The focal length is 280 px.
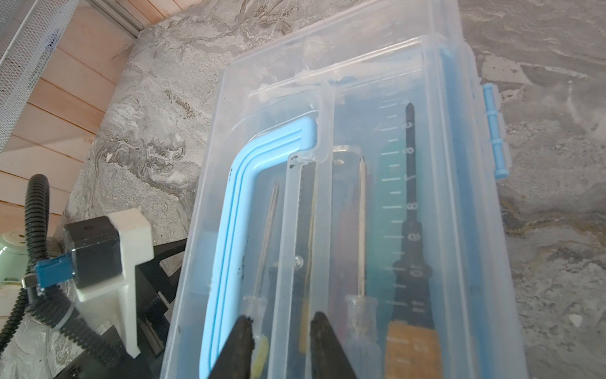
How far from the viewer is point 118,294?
0.607 feet

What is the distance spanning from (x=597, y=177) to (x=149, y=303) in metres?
0.32

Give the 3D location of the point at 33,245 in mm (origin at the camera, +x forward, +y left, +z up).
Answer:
(161, 170, -33)

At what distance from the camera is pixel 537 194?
0.633 ft

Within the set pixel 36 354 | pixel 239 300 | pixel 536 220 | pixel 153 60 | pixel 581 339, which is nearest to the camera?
pixel 239 300

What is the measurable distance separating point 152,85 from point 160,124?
0.11m

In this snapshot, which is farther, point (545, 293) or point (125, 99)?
point (125, 99)

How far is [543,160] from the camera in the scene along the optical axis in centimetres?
19.6

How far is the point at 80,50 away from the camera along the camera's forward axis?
1.849ft

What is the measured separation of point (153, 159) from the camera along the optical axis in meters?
0.42

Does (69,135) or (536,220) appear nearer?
(536,220)

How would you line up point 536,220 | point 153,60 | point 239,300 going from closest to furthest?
point 239,300
point 536,220
point 153,60

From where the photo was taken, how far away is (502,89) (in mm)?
220

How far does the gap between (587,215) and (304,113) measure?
17.9 centimetres

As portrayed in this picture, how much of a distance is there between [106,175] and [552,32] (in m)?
0.61

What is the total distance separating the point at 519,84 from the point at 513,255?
11.8 cm

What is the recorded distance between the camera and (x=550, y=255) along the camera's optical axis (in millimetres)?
182

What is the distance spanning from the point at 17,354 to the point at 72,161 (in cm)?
35.3

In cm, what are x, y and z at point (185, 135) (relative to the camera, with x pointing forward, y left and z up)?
(39.5, 17.7, 7.6)

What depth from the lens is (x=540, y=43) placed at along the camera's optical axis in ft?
0.71

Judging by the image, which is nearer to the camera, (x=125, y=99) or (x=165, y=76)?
(x=165, y=76)

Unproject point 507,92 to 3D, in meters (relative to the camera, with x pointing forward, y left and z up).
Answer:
(0.217, -0.152, 0.069)

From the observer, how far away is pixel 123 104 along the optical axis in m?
0.53
